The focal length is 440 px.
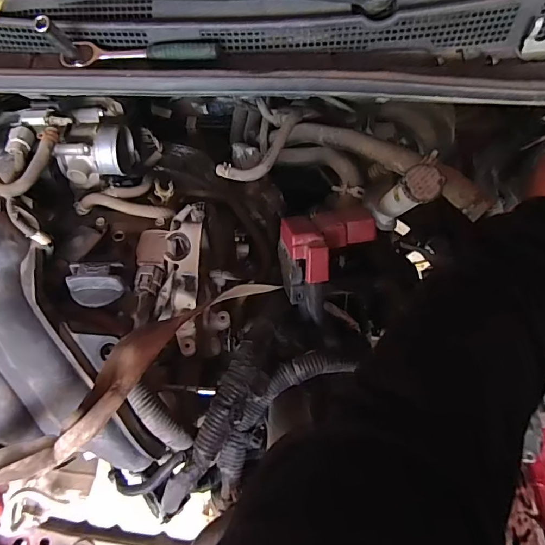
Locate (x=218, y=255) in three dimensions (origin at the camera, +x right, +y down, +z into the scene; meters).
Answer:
(-0.068, -0.023, 0.529)

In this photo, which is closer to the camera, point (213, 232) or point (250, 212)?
point (213, 232)

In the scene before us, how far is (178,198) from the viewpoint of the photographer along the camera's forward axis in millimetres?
537

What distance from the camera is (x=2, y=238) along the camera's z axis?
39.9 cm

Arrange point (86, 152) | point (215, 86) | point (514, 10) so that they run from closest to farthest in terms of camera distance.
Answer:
point (215, 86)
point (514, 10)
point (86, 152)

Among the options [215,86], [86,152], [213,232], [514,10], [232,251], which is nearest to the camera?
[215,86]

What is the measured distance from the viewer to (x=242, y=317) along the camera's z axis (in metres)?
0.53

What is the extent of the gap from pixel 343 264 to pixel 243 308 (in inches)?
9.91

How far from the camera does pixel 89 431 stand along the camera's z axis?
1.037 feet

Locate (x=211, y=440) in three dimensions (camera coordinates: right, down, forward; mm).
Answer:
(-60, 157, 426)

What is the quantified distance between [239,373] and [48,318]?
19.2cm

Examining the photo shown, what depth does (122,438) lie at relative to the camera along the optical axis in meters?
0.41

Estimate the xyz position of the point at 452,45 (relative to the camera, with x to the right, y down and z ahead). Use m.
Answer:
(0.173, -0.221, 0.415)

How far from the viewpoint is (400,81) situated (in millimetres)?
357

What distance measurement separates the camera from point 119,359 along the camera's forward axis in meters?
0.35

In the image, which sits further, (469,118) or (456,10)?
(469,118)

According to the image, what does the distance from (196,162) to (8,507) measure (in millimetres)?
594

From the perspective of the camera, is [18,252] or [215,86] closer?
[215,86]

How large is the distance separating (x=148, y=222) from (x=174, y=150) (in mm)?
199

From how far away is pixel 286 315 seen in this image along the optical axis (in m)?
0.52

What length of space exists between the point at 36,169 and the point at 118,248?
12.6 cm

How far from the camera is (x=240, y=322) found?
0.53 metres

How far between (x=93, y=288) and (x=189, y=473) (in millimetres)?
197
